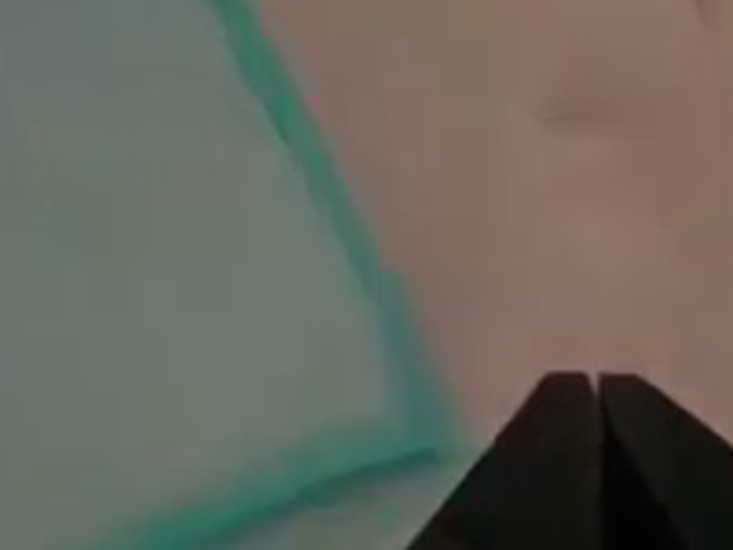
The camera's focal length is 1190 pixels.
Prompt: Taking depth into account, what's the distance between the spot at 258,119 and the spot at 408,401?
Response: around 2.1 inches

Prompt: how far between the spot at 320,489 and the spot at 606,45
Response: around 3.9 inches

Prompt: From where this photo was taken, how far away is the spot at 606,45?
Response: around 8.6 inches

